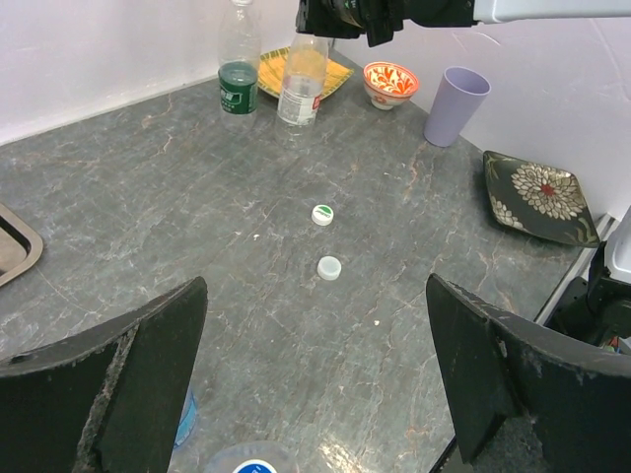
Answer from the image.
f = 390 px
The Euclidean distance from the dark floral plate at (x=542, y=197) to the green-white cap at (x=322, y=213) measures 16.8 inches.
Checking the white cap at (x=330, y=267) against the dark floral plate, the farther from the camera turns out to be the dark floral plate.
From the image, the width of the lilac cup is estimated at 2.9 inches.
